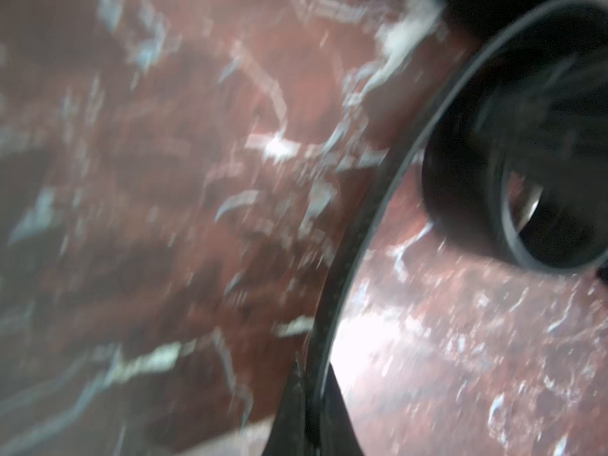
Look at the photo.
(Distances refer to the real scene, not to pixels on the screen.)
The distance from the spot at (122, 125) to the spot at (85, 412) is nine centimetres.
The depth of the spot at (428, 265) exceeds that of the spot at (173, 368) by three centimetres.
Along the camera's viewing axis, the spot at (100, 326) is nine centimetres out.
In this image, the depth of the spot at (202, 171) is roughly nine centimetres.
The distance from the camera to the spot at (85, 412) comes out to nine centimetres.
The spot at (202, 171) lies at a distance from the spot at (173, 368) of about seven centimetres.
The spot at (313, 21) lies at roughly ten centimetres from the camera.
